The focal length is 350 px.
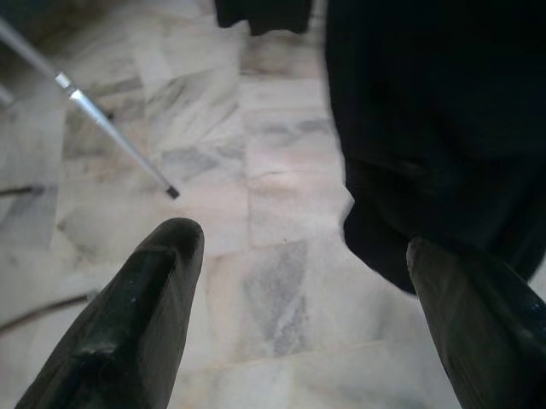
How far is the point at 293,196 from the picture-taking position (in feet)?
2.919

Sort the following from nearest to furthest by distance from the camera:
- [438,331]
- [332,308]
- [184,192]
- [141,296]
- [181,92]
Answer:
1. [141,296]
2. [438,331]
3. [332,308]
4. [184,192]
5. [181,92]

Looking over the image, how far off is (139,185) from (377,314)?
73.1 centimetres

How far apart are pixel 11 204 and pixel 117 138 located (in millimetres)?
511

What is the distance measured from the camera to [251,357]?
747 millimetres

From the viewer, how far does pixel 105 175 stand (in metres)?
1.050

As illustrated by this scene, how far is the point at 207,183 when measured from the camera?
95.9 cm

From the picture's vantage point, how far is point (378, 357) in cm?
68.9

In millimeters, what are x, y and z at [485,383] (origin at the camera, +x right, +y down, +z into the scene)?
(40, 34, 66)

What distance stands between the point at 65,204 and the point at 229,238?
54.4 cm

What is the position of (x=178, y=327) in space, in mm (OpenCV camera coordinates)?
(-21, 27, 77)

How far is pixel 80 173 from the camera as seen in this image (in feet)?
3.532

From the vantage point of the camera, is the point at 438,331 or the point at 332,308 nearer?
the point at 438,331

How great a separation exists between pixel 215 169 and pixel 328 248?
393 mm

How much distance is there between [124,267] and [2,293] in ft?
3.714

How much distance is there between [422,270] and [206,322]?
30.45 inches

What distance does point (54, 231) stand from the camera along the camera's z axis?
3.242 ft

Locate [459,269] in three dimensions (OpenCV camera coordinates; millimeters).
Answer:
(40, 14, 74)

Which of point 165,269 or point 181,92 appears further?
point 181,92

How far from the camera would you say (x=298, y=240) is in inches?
32.98

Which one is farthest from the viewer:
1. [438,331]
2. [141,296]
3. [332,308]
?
[332,308]

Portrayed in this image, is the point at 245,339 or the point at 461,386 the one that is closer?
the point at 461,386

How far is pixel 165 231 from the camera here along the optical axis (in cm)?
8.5
